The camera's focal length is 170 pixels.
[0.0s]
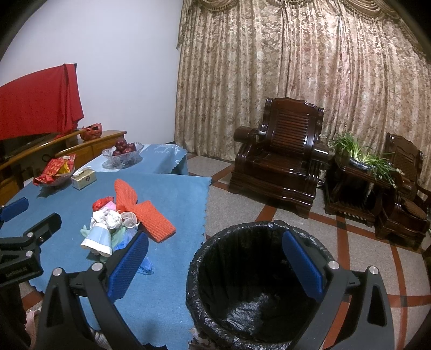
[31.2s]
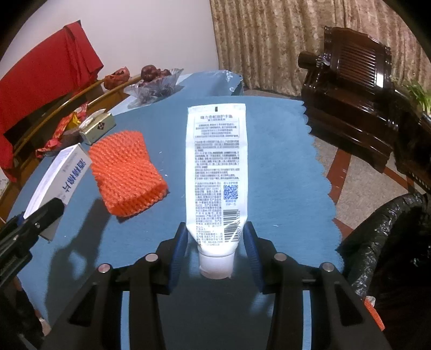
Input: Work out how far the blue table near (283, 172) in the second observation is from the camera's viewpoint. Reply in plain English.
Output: I'd estimate 0.2 metres.
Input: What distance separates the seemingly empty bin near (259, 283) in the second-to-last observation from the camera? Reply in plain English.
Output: It's about 0.5 metres away.
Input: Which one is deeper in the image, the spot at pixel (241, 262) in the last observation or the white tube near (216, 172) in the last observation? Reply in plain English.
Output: The spot at pixel (241, 262) in the last observation sits farther back.
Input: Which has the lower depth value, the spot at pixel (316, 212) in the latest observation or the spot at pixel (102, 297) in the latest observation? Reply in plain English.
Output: The spot at pixel (102, 297) in the latest observation is nearer.
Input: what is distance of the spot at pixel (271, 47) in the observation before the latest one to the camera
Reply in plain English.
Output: Approximately 1.5 metres.
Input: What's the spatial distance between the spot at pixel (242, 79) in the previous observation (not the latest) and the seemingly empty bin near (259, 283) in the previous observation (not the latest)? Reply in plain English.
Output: It's about 2.3 metres.
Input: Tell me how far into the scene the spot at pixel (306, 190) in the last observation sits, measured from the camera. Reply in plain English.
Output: Maybe 0.2 metres.
